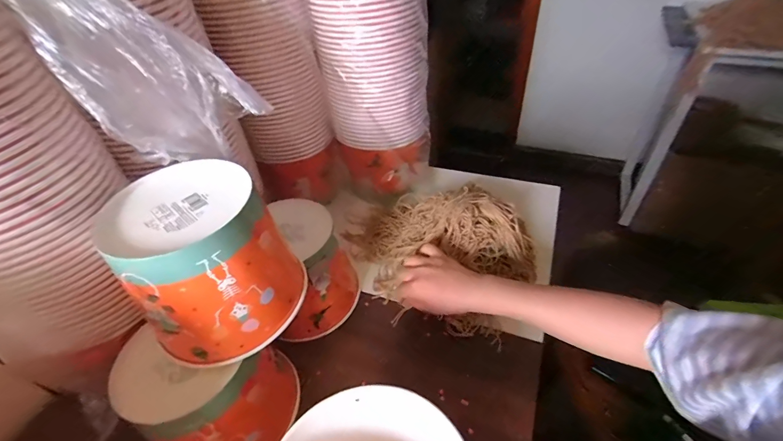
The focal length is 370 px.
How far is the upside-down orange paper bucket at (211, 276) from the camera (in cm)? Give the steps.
Opposite edges: (147, 174), (263, 348)
Actual span ≈ 20.0 cm
Apparent span = sqrt((263 - 147)^2 + (348 - 174)^2) = 209 px
Depth = focal length * actual span / apparent span = 370 * 20.0 / 209 = 35.4 cm
